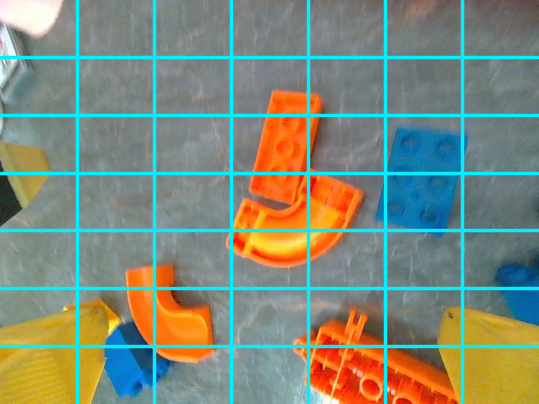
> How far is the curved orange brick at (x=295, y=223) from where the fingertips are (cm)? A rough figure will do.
~10 cm
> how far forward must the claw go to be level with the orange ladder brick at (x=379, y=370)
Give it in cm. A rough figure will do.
~4 cm
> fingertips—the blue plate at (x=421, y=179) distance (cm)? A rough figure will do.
~10 cm
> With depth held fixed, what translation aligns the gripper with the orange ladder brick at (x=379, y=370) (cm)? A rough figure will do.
right: 5 cm and down: 7 cm
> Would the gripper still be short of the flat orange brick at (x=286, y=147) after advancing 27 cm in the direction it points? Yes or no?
no
